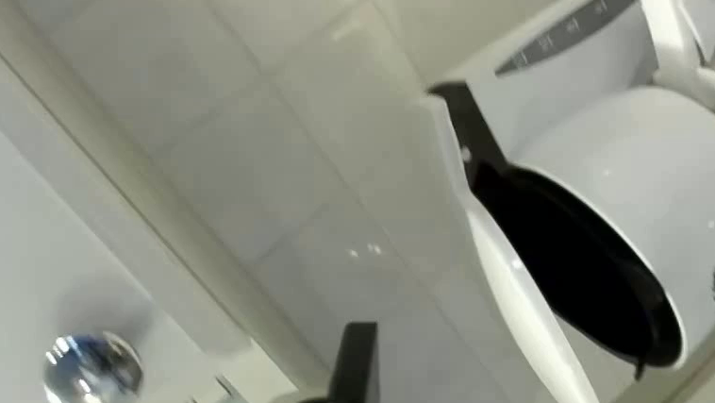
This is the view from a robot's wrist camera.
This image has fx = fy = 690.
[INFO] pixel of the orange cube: not in the image
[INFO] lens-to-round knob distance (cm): 24.4
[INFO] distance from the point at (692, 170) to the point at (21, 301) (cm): 29.3
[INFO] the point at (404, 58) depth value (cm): 60.3
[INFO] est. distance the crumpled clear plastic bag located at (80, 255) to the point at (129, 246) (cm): not found
